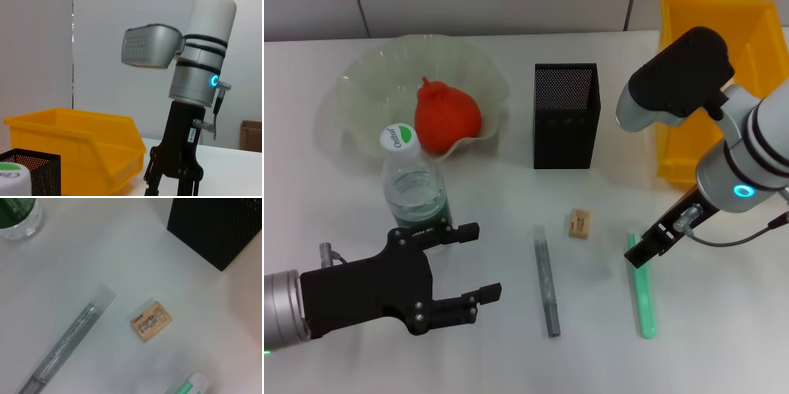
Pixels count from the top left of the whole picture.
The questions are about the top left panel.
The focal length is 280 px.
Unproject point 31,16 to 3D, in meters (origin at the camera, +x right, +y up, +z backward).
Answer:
(-0.237, 0.196, -0.683)

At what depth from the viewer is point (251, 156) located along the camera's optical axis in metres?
0.701

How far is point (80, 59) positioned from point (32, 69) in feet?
0.671

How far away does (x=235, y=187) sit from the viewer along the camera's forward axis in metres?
0.531

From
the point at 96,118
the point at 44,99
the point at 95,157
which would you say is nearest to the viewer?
the point at 95,157

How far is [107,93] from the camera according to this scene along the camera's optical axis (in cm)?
87.0

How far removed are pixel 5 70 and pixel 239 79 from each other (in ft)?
7.628

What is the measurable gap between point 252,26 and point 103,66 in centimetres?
203.3

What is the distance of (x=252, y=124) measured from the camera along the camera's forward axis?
2601 millimetres

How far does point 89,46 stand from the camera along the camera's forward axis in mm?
863

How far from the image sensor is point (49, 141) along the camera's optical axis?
1.520 ft

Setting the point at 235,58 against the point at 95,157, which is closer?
the point at 95,157

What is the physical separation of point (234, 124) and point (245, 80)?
0.420 m

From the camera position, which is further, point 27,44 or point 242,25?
point 242,25

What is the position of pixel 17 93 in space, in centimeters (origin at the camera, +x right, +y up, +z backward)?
(-26.0, 0.9, -65.3)

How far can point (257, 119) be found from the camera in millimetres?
2589

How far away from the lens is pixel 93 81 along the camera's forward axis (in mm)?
876
